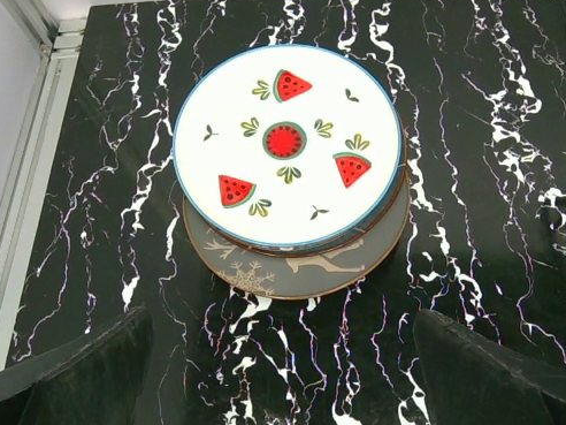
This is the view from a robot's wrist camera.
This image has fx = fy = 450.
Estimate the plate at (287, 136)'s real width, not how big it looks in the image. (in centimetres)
20.4 cm

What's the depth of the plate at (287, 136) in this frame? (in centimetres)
41.8 cm

